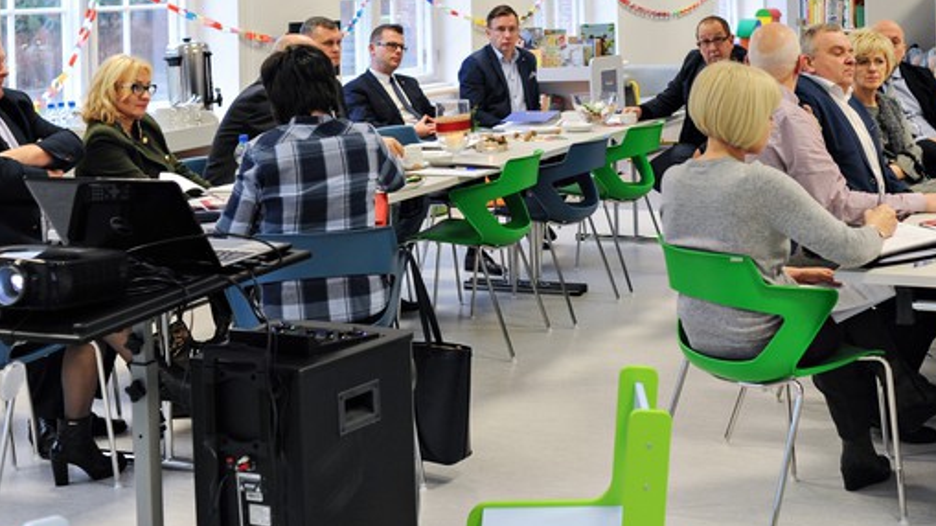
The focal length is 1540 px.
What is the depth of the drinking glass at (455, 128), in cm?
674.2
